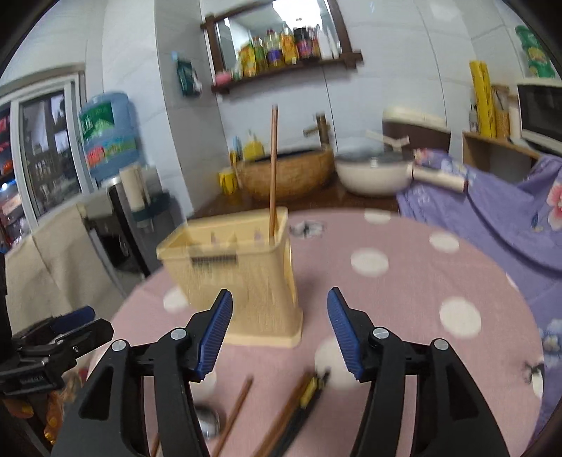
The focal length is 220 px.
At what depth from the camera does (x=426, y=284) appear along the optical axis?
0.281 metres

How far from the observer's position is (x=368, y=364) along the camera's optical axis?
0.205 ft

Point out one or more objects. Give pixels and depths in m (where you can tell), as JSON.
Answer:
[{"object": "chopstick", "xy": [273, 169]}, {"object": "yellow band", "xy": [308, 390]}, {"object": "white pan", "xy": [372, 174], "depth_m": 0.566}, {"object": "spoon", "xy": [207, 420]}]

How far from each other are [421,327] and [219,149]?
3.686 ft

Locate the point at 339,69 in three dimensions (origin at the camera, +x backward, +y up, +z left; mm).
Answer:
(-756, 778, -273)

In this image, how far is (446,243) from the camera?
1.141 feet

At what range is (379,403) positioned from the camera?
0.043 metres

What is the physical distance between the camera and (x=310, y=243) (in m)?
0.466

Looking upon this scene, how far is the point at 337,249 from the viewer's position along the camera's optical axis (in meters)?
0.426

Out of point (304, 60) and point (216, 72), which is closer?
point (304, 60)

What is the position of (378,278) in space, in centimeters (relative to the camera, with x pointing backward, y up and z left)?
(-32.4, -6.8, -15.9)

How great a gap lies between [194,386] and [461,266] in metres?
0.459

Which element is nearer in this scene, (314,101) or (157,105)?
(157,105)

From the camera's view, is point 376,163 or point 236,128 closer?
point 376,163

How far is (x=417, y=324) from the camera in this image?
22.6 cm

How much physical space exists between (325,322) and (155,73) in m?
1.043

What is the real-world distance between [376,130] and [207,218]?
2.786 ft

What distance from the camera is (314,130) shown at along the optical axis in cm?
84.6
